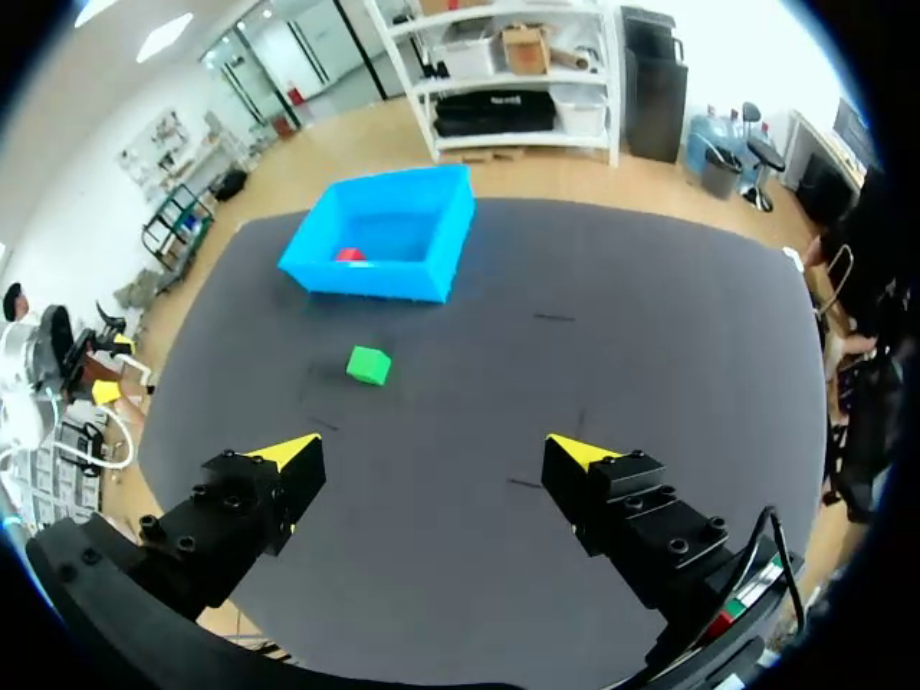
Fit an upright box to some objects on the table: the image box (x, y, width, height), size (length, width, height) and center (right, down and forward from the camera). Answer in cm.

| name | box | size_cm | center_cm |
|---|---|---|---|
| green cube | [346, 346, 45, 39] | [3.6, 3.3, 2.9] | [-9.1, 2.5, 30.6] |

